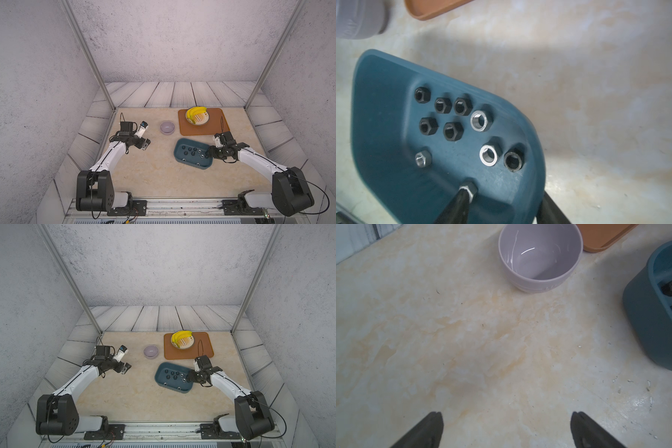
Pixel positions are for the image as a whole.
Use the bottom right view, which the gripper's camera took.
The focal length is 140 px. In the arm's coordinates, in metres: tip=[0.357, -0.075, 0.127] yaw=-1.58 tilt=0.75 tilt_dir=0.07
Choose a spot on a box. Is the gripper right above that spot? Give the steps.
Box: at (648, 334)
Spot straight below the gripper: (508, 396)
Offset right in the picture ≈ 0.195 m
Offset up in the picture ≈ 0.079 m
Picture right, in the arm's axes = (cos(yaw), sin(yaw)) = (cos(-1.58), sin(-1.58)) = (-0.009, -1.000)
Picture up, in the arm's axes = (-sin(yaw), cos(yaw)) = (1.000, -0.009)
Move = offset right × picture right + offset up × picture up = 0.195 × (-0.009, -1.000) + 0.079 × (1.000, -0.009) = (0.077, -0.196) m
New position = tip + move = (0.357, -0.075) + (0.077, -0.196) = (0.434, -0.271) m
Length of the move = √(0.077² + (-0.196)²) = 0.211 m
Lined up (within 0.02 m)? 0.211 ≥ 0.02, so no
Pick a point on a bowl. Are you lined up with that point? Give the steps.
Bowl: at (539, 249)
Spot straight below the gripper: (508, 396)
Offset right in the picture ≈ 0.056 m
Offset up in the picture ≈ 0.212 m
Picture right, in the arm's axes = (cos(yaw), sin(yaw)) = (cos(-1.58), sin(-1.58)) = (-0.009, -1.000)
Picture up, in the arm's axes = (-sin(yaw), cos(yaw)) = (1.000, -0.009)
Move = offset right × picture right + offset up × picture up = 0.056 × (-0.009, -1.000) + 0.212 × (1.000, -0.009) = (0.211, -0.058) m
New position = tip + move = (0.357, -0.075) + (0.211, -0.058) = (0.568, -0.133) m
Length of the move = √(0.211² + (-0.058)²) = 0.219 m
Lined up (within 0.02 m)? 0.219 ≥ 0.02, so no
